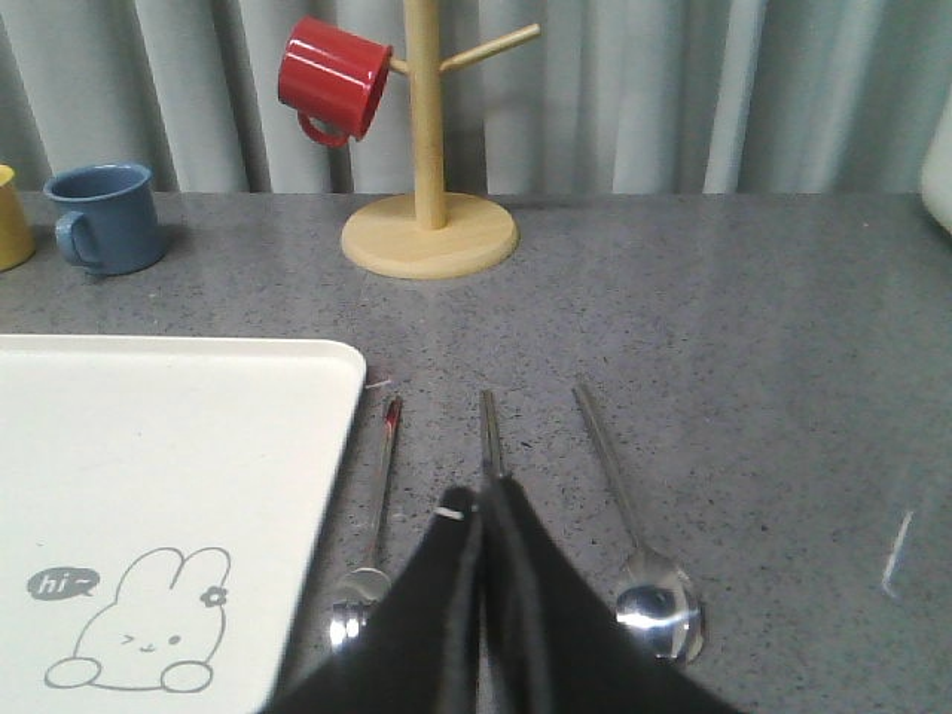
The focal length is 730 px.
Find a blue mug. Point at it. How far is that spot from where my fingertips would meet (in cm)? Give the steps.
Where the fingertips would meet: at (490, 540), depth ≈ 11.7 cm
Blue mug: at (107, 226), depth ≈ 55.1 cm
Ahead = object depth − fingertip depth = 55.1 − 11.7 = 43.4 cm
Right of the fingertips ≈ -27.4 cm
Down from the fingertips ≈ -11.6 cm
Straight-line distance = √(ahead² + right² + down²) = √(43.4² + (-27.4)² + (-11.6)²) = 52.6 cm
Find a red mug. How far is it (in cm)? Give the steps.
Location: (332, 75)
Edge pixels: (280, 66), (379, 103)
Apparent size = √((379 − 280)² + (103 − 66)²) = 106 px
True size ≈ 7.4 cm
Depth = focal length × true size ÷ apparent size = 730 × 7.4 ÷ 106 = 51.0 cm
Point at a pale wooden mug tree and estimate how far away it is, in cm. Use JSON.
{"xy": [432, 234], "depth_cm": 60.5}
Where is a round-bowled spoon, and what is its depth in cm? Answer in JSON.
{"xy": [656, 601], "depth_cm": 32.1}
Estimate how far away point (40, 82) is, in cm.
67.0
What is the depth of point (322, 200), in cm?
69.5
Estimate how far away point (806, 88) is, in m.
0.662
